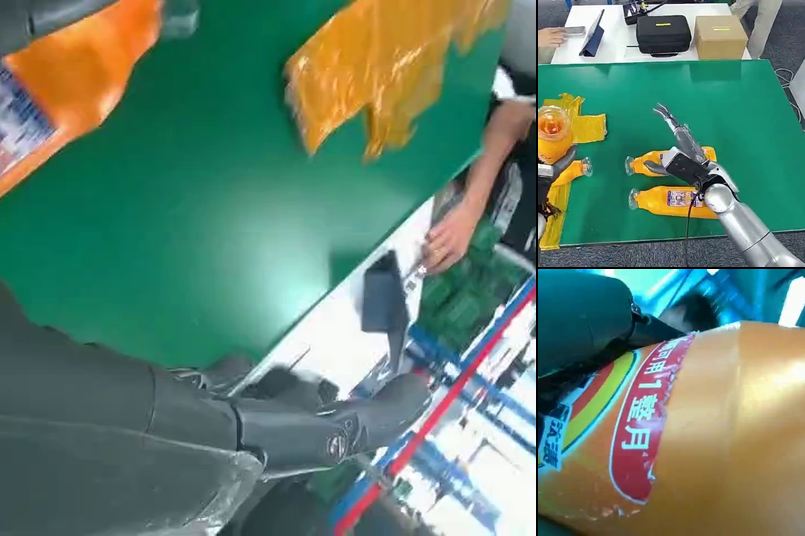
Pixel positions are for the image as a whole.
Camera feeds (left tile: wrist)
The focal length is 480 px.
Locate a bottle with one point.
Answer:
(58,79)

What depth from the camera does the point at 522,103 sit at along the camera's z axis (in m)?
0.981

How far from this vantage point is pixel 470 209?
97.5cm

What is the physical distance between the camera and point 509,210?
112.5 centimetres

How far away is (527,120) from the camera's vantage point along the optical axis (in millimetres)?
976

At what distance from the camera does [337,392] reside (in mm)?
1103

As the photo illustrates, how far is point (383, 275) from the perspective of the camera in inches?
35.48
